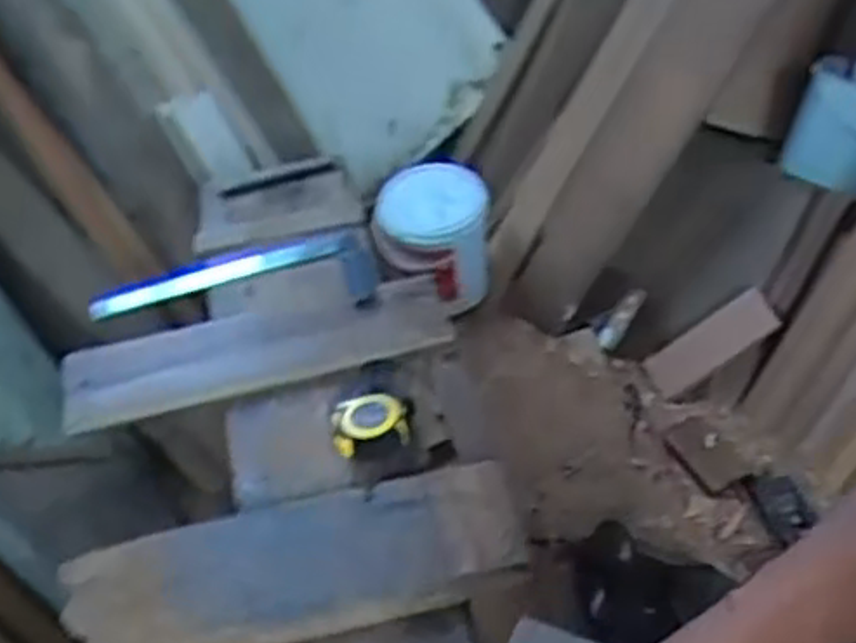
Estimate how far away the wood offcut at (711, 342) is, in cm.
174.4
